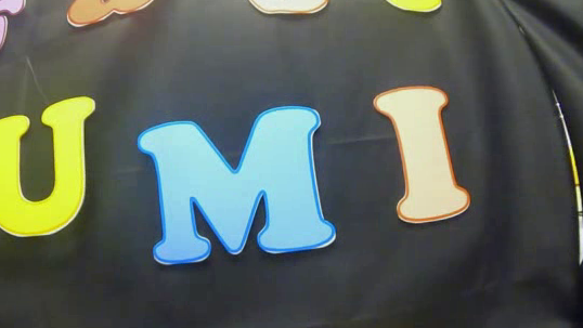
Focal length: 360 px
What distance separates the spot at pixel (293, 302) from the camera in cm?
59.5cm
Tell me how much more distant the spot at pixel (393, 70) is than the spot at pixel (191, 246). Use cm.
9.8cm
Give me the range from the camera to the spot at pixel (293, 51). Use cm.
67.5cm
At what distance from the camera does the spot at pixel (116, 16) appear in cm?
65.6cm
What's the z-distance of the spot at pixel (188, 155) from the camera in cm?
61.3cm
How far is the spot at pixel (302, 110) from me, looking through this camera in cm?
64.9cm
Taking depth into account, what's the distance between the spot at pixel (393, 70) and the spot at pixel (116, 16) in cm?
61.4cm
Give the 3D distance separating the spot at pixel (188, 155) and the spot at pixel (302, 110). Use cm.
23.3cm
